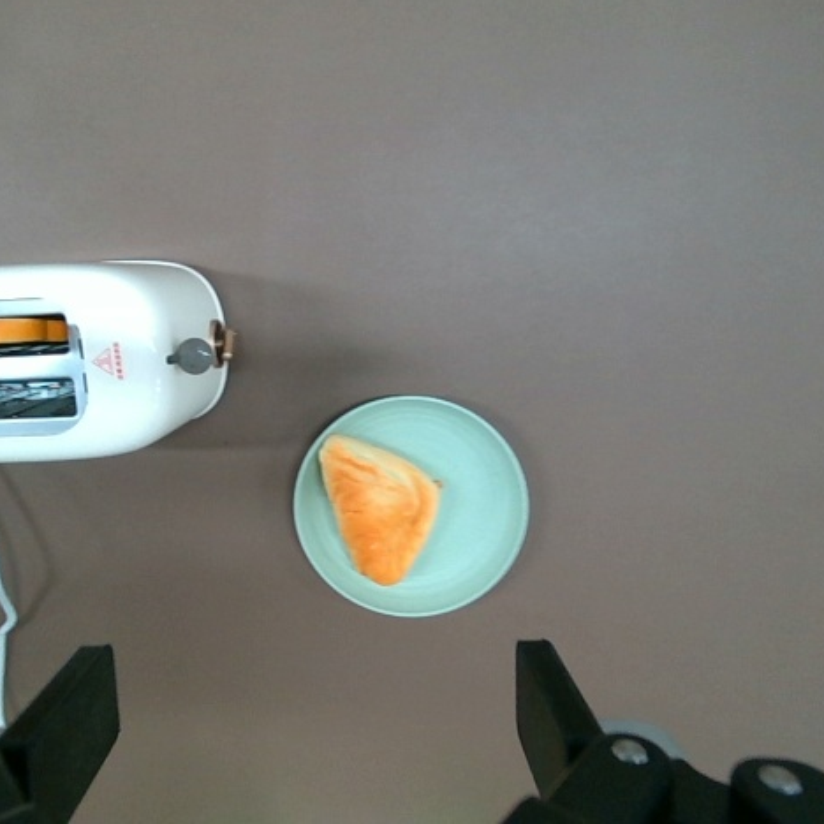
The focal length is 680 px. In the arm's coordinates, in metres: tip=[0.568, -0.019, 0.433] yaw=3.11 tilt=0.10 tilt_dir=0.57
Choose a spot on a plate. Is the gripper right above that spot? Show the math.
Plate: pixel (449, 441)
Where the gripper would land: (396, 372)
Gap right in the picture ≈ 0.045 m
Gap up in the picture ≈ -0.060 m
Picture right, in the arm's axes = (cos(yaw), sin(yaw)) = (cos(3.11), sin(3.11)) = (-1.000, 0.032)
Picture up, in the arm's axes = (-sin(yaw), cos(yaw)) = (-0.032, -1.000)
Move = gap right · picture right + gap up · picture up = 0.045 · (-1.000, 0.032) + (-0.060) · (-0.032, -1.000) = (-0.043, 0.061) m
Goal = tip + move = (0.568, -0.019) + (-0.043, 0.061) = (0.525, 0.042) m
Length of the move = √((-0.043)² + 0.061²) = 0.075 m
Lined up (within 0.02 m)? 0.075 ≥ 0.02, so no
